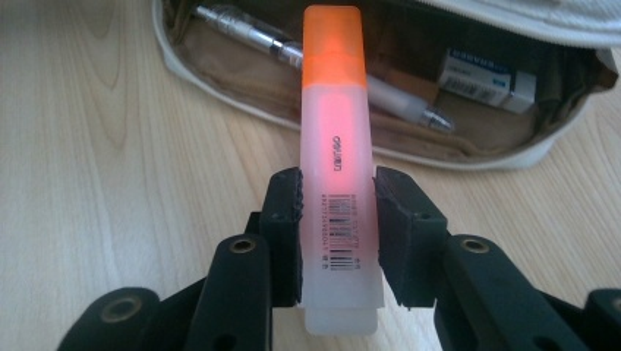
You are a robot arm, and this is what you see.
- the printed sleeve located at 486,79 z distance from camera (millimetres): 155
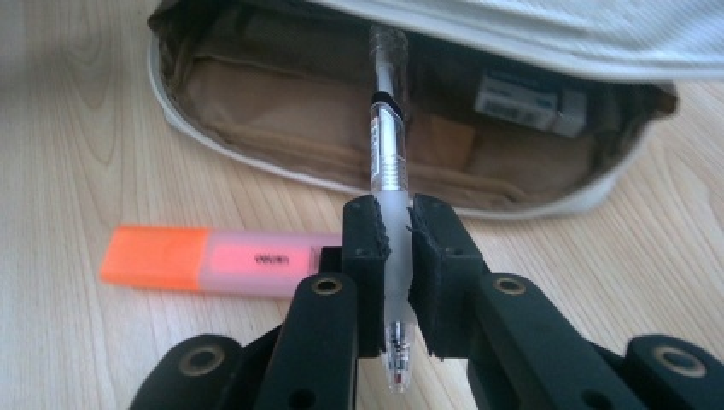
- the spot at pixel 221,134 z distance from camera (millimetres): 181
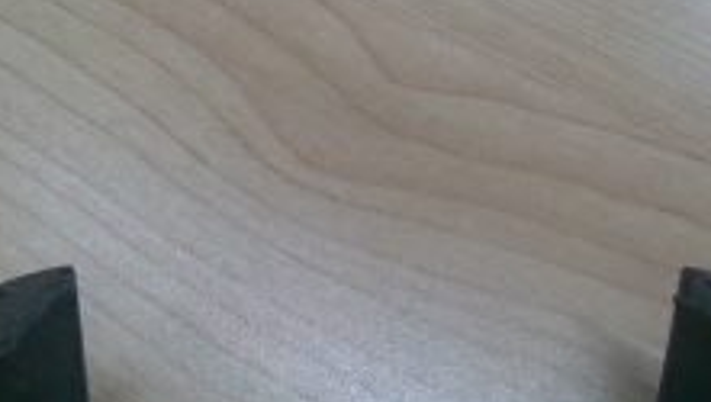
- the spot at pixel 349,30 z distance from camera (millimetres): 141
